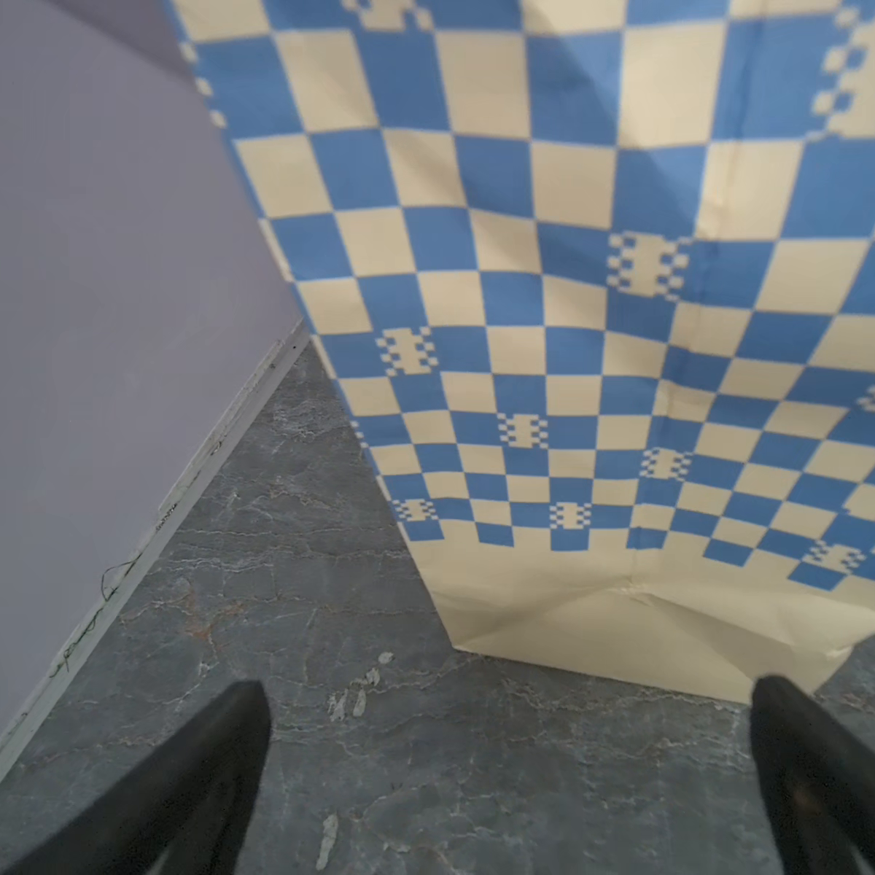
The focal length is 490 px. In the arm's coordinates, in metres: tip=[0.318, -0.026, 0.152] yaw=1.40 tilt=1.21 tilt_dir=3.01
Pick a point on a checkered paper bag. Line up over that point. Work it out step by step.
Checkered paper bag: pixel (739, 281)
Spot straight below the gripper: (531, 823)
Gap right in the picture ≈ 0.044 m
Gap up in the picture ≈ 0.040 m
Picture right, in the arm's axes = (cos(yaw), sin(yaw)) = (cos(1.40), sin(1.40)) = (0.170, 0.985)
Picture up, in the arm's axes = (-sin(yaw), cos(yaw)) = (-0.985, 0.170)
Move = gap right × picture right + gap up × picture up = 0.044 × (0.170, 0.985) + 0.040 × (-0.985, 0.170) = (-0.032, 0.050) m
Target = tip + move = (0.318, -0.026) + (-0.032, 0.050) = (0.286, 0.024) m
Length of the move = √((-0.032)² + 0.050²) = 0.059 m
Lined up before the move (within 0.02 m)? 0.059 ≥ 0.02, so no
